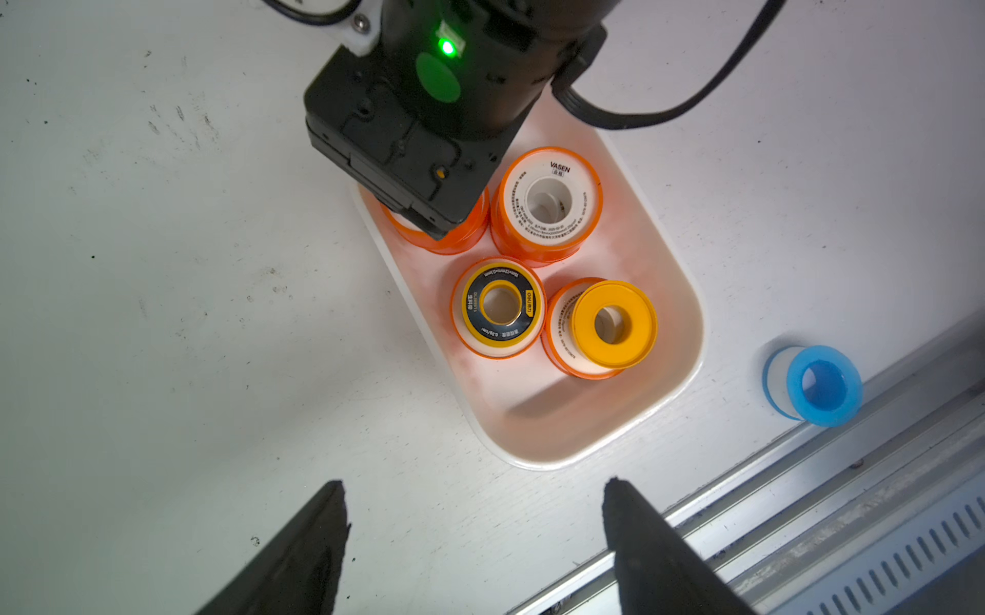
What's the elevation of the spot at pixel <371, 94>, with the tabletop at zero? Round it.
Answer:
16 centimetres
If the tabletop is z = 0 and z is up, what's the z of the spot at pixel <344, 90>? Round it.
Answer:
16 centimetres
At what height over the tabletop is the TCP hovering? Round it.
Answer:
18 centimetres
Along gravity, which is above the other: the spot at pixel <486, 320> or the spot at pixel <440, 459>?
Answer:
the spot at pixel <486, 320>
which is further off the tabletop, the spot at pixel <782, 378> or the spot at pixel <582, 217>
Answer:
the spot at pixel <582, 217>
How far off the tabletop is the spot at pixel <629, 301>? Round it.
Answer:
4 centimetres
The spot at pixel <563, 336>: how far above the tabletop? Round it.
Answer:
3 centimetres
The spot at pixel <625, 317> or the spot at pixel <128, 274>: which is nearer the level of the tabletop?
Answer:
the spot at pixel <128, 274>
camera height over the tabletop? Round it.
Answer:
28 centimetres
